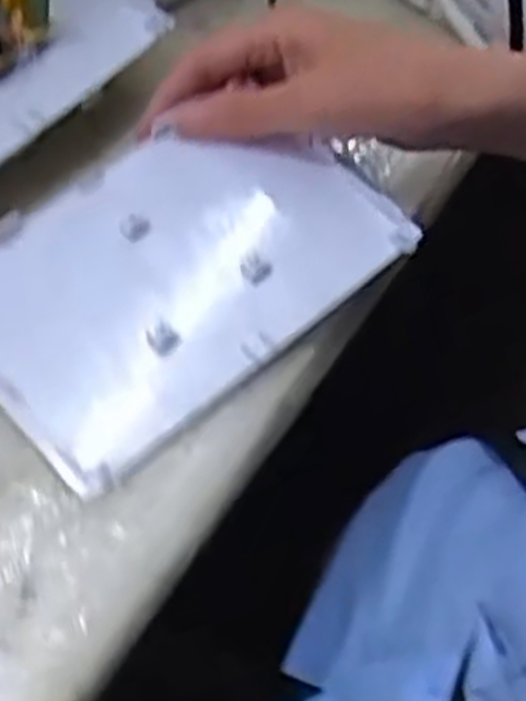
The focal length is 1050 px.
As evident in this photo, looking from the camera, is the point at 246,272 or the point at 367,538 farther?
the point at 367,538

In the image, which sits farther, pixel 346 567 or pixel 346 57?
pixel 346 567

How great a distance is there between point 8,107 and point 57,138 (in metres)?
0.028

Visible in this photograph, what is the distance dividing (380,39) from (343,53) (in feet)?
0.056

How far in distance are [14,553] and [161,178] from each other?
0.187 meters

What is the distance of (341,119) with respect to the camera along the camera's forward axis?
0.484 metres

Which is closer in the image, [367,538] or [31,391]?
[31,391]

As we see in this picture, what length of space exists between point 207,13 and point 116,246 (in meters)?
0.181

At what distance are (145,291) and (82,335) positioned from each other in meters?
0.034

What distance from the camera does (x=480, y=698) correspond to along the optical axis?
420 millimetres

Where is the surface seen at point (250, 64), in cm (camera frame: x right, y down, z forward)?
(-0.7, -13.1, 49.2)

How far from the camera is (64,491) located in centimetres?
41.2

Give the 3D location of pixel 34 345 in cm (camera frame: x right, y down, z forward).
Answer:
(-9.8, -0.2, 44.3)

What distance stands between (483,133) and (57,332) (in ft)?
0.692

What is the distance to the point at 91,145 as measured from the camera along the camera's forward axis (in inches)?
19.30

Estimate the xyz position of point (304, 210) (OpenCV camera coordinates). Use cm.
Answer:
(1.8, -6.3, 48.4)

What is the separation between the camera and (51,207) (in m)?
0.467

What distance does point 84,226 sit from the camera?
468 millimetres

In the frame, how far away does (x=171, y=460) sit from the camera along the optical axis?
1.412 feet

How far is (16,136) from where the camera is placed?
460 millimetres

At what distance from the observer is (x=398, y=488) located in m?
0.604
